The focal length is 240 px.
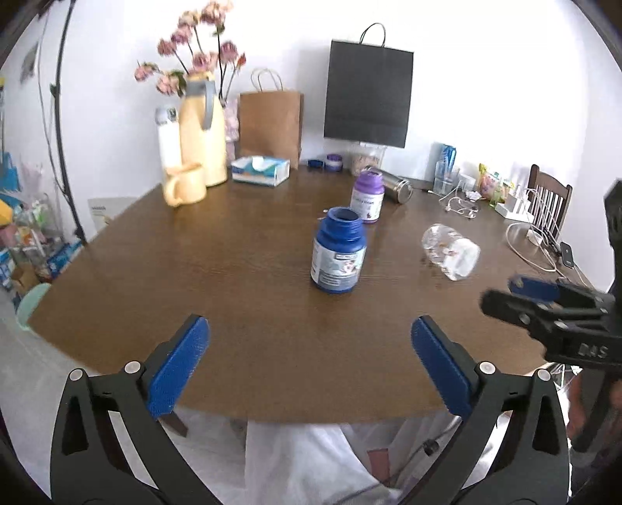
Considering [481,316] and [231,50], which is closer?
[481,316]

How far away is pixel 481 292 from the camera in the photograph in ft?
1.035

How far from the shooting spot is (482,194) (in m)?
0.752

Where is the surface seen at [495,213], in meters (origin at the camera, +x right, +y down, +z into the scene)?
(0.660, -0.121, 0.655)

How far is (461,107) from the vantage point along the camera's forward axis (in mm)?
654

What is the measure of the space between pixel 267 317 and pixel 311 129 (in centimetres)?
69.3

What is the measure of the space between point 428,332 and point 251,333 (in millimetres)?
199

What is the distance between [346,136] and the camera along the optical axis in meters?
0.654

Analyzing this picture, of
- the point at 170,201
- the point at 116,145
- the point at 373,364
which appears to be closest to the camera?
the point at 373,364

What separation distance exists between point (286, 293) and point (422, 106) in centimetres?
80.4

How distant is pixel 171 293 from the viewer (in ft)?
0.893

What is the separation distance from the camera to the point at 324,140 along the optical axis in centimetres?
77.5

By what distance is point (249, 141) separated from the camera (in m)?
0.730

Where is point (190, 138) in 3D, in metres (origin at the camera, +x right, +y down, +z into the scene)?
(-0.299, -0.273, 0.502)

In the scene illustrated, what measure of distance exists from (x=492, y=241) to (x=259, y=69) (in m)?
0.866

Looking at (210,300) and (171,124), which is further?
(171,124)

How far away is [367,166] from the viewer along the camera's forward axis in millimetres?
651

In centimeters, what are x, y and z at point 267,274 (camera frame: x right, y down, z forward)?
(-5.9, 3.7, 32.5)

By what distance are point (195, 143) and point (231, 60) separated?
0.863 feet

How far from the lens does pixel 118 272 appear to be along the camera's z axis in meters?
0.288

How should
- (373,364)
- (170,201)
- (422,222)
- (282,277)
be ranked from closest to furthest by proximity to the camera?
(373,364)
(282,277)
(170,201)
(422,222)

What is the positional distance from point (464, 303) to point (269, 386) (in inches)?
11.49
